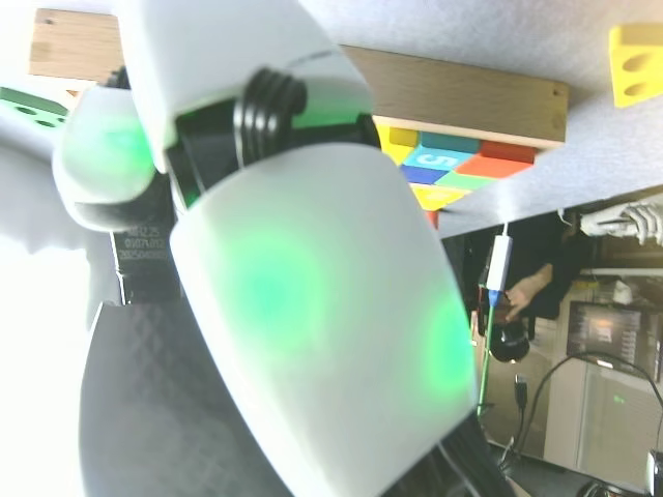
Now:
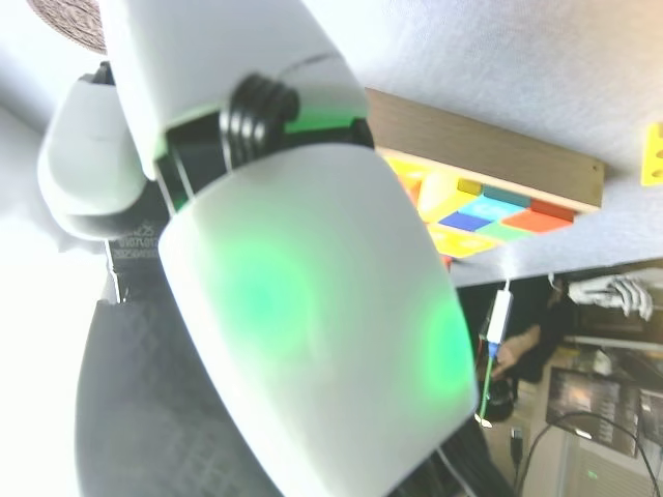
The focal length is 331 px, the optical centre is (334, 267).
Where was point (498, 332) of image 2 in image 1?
[498, 281]
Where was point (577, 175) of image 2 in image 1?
[533, 105]
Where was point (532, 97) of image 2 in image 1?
[455, 15]
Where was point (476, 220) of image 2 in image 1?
[430, 171]
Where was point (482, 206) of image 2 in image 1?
[426, 157]
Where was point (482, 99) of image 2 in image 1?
[397, 28]
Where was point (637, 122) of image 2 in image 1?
[595, 28]
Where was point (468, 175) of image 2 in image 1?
[398, 123]
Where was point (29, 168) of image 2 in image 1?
out of view
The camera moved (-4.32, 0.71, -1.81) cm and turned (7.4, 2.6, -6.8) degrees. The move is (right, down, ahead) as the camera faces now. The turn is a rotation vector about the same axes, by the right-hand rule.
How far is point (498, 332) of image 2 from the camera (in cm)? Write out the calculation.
Same point in image 1: (498, 281)
Lens distortion: small
Without the rotation = (498, 281) rotated by (-7.4, -2.6, 6.8) degrees = (477, 342)
Shift in x = 477 - 498 = -21 px
Pixels from centre = 477 - 334 = 143 px
Depth = (focal length * move right - pixels from centre * move ahead) / shift = (331 * (-4.32) - 143 * (-1.81)) / (-21) = (-1429.92 - (-258.83)) / (-21) = -1171.09 / (-21) = 55.8 cm
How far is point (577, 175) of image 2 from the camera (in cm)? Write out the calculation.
Same point in image 1: (533, 105)
Lens distortion: too large to triangulate
Depth by eye: about 17.9 cm
